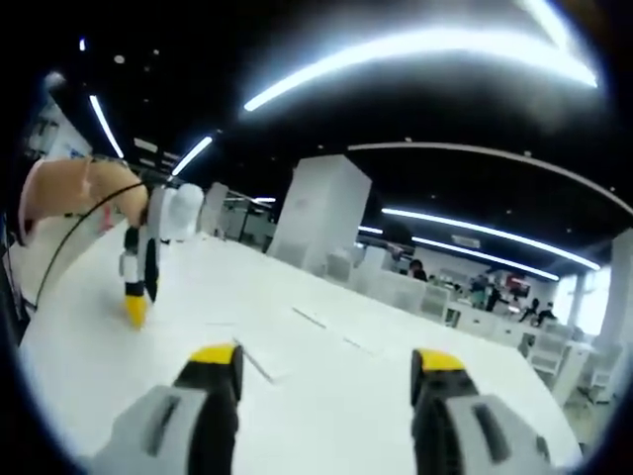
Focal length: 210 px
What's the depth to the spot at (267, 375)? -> 21.0 cm
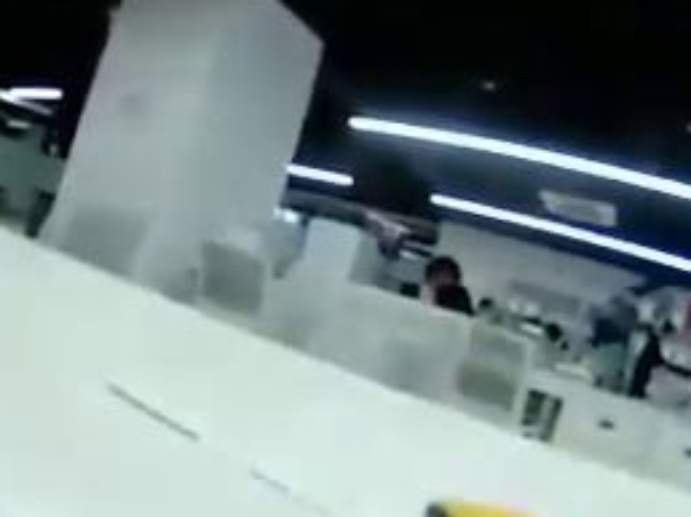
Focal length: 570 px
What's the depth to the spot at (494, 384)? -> 182.3 cm
